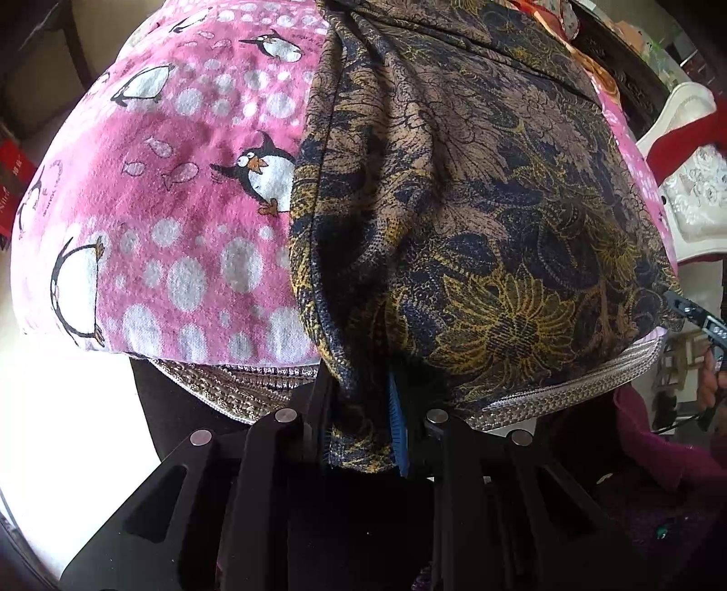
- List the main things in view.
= Pink penguin-print fabric, dark floral cloth, black gripper jaws, white chair
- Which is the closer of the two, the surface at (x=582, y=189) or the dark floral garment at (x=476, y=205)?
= dark floral garment at (x=476, y=205)
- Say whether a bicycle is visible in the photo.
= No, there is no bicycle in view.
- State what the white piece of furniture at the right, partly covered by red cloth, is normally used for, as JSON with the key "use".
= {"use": "sitting"}
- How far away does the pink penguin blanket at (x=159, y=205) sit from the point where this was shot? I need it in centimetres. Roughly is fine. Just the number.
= 10
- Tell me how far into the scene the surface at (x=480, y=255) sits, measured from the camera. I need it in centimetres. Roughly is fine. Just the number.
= 13
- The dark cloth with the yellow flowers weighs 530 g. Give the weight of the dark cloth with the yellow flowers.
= 530 g
